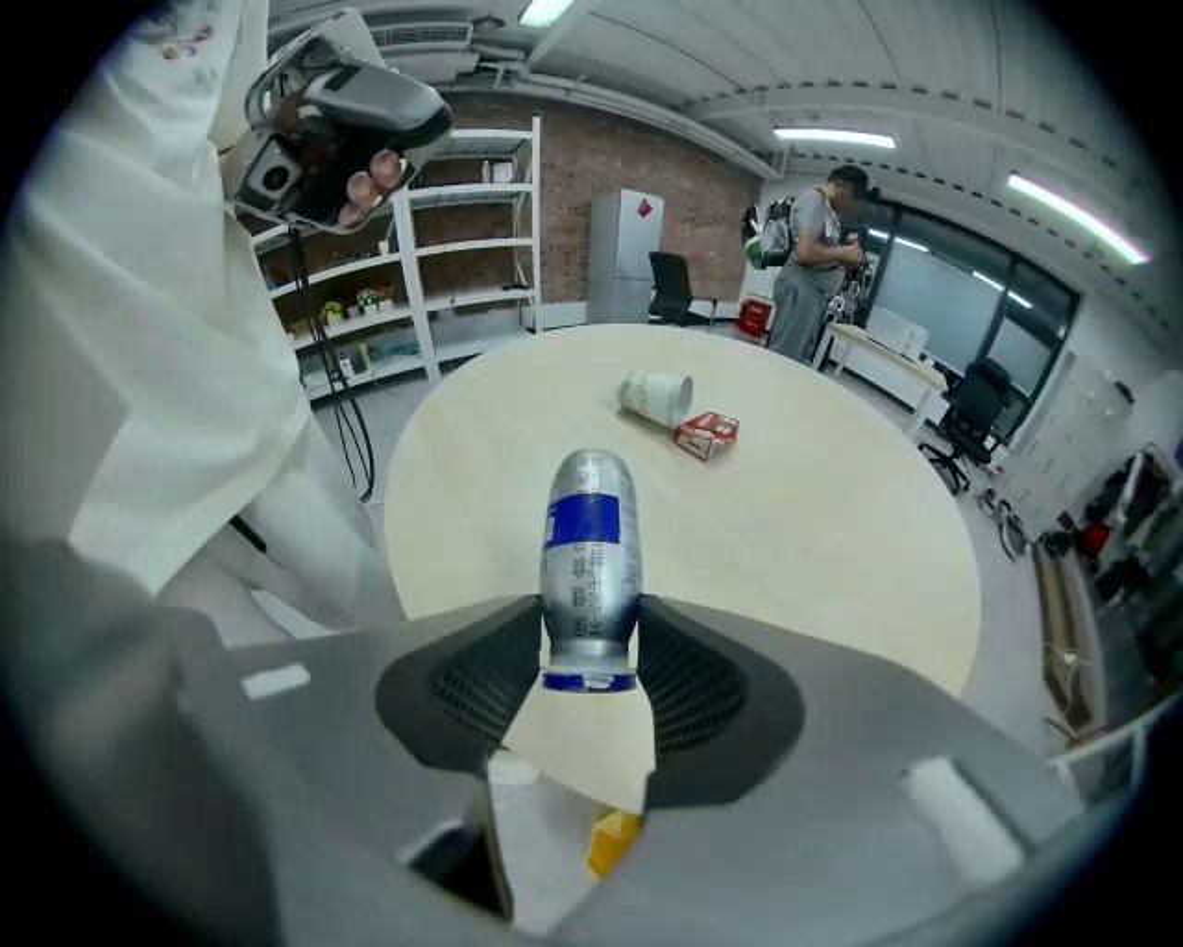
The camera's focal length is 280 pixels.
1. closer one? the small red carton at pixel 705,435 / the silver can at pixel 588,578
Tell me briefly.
The silver can, it seems.
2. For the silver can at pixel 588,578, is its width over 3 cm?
Yes
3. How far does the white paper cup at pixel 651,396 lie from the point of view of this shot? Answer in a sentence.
The camera is 35.5 cm from the white paper cup at pixel 651,396.
